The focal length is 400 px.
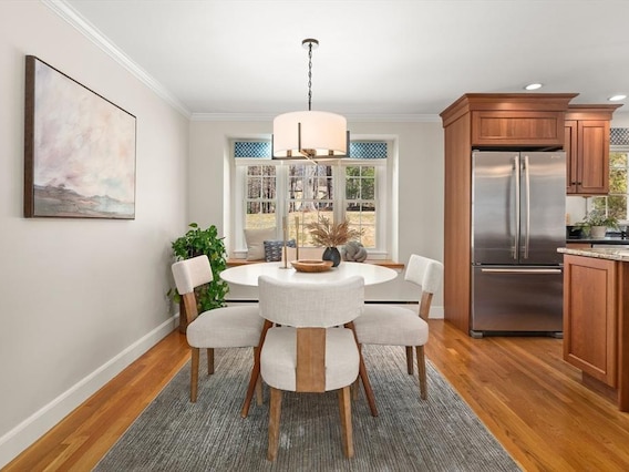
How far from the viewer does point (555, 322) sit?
13.1ft

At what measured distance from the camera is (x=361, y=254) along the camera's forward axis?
14.8 ft

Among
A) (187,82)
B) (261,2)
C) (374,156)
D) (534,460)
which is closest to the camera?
(534,460)

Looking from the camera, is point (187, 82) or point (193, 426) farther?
point (187, 82)

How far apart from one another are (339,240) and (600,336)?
5.67 ft

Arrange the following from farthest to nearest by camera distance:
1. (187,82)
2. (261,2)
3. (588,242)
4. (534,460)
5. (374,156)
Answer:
1. (374,156)
2. (588,242)
3. (187,82)
4. (261,2)
5. (534,460)

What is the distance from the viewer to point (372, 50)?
2.96 metres

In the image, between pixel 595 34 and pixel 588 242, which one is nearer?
pixel 595 34

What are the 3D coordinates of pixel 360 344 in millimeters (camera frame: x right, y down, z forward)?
(273, 645, 2413)

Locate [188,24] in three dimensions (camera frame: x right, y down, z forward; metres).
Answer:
(-0.81, -1.35, 2.56)

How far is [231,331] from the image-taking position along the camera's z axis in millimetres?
2323

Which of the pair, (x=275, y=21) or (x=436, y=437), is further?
(x=275, y=21)

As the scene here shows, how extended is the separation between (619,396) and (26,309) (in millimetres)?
3316

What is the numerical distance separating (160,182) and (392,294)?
2879 millimetres

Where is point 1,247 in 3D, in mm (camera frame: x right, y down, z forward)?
(-1439, 53, 1811)

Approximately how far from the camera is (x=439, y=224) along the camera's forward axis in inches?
187

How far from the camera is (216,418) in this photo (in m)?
2.25

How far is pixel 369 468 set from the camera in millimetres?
1812

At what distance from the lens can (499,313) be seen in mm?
3986

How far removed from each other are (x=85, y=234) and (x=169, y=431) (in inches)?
51.3

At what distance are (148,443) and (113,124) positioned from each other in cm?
208

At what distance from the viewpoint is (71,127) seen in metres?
2.28

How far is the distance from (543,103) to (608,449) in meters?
3.15
